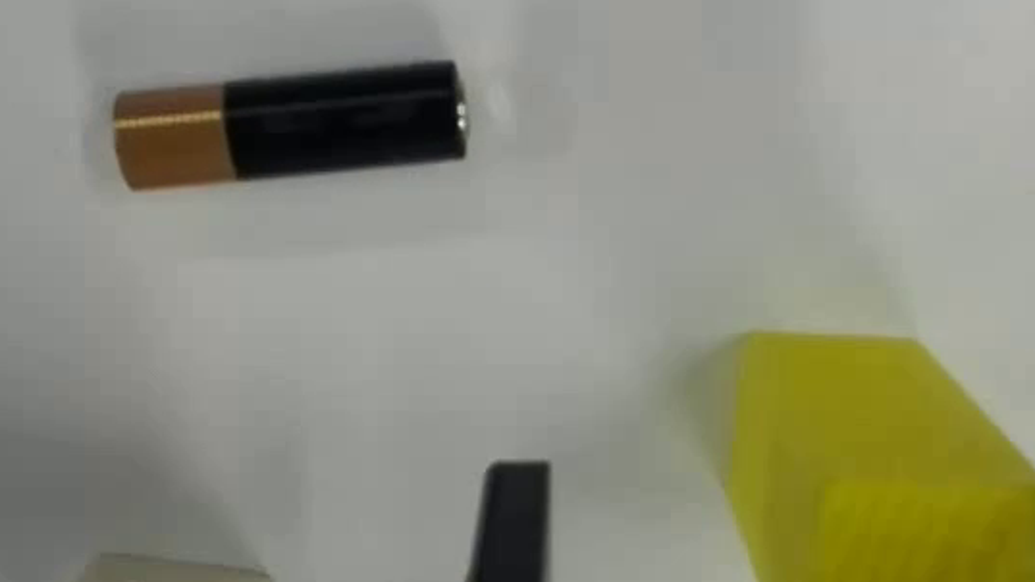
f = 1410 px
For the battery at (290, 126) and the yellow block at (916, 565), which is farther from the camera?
the battery
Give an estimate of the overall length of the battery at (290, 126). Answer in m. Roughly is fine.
~0.05 metres
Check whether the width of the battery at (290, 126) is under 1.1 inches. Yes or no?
yes
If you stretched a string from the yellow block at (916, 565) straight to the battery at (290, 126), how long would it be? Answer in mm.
~97 millimetres
